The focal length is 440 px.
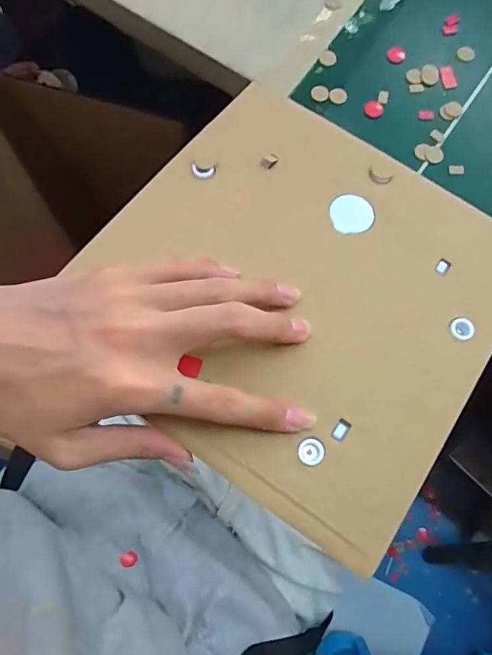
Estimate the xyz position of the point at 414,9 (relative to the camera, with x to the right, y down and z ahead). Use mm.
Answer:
(139, -259, 368)

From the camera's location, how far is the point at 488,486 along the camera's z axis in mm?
828

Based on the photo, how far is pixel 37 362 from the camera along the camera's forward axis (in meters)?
0.192

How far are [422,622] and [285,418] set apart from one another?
0.933 metres

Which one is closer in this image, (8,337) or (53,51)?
(8,337)

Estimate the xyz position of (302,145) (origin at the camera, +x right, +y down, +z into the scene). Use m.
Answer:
(0.036, -0.115, 0.284)

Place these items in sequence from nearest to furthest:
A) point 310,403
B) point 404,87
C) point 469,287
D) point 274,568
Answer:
point 310,403, point 469,287, point 404,87, point 274,568

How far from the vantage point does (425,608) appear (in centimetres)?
86.5

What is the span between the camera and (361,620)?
874 mm

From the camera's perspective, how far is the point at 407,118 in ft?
1.123

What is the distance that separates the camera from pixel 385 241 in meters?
0.260

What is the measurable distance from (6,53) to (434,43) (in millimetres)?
1387

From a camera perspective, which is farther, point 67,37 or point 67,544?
point 67,37

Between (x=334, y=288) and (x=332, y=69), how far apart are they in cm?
21.4

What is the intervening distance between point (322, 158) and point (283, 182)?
31 mm

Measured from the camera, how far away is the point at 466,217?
267mm

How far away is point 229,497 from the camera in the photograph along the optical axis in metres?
0.415

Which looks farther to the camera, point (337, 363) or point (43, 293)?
point (337, 363)

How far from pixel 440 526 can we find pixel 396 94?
904 mm

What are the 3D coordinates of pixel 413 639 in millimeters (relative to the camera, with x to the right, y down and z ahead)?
(349, 649, 856)

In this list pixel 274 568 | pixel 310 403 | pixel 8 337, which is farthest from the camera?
pixel 274 568

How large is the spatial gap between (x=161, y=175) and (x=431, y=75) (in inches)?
9.29

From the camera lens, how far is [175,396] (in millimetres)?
195
